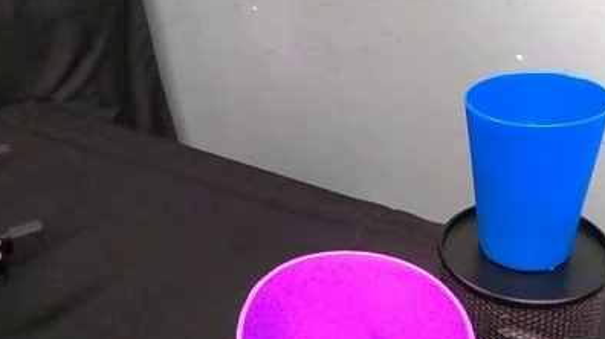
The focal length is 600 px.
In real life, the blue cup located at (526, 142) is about 3.8in long.
